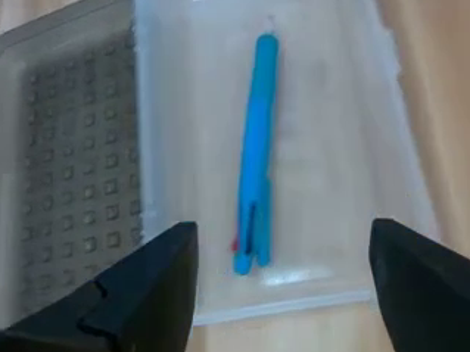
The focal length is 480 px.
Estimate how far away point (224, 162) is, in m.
0.273
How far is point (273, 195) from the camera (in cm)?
25.6
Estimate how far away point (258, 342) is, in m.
0.238
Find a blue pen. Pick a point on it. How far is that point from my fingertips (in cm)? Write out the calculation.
Where the fingertips would meet: at (287, 245), depth ~ 11.0 cm
Blue pen: at (255, 202), depth ~ 24.4 cm
Forward = object depth - fingertip depth = 24.4 - 11.0 = 13.4 cm
Right of the fingertips ~ -0.4 cm
Down from the fingertips ~ 0.2 cm
Distance = sqrt(forward**2 + right**2 + down**2) = sqrt(13.4**2 + (-0.4)**2 + 0.2**2) = 13.4 cm
